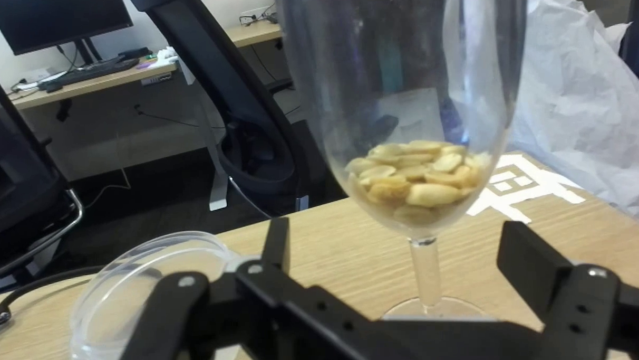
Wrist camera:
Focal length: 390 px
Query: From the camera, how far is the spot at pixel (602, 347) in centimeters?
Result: 7.6
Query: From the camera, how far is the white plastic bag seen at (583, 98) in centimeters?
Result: 46.3
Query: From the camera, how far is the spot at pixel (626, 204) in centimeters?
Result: 43.3
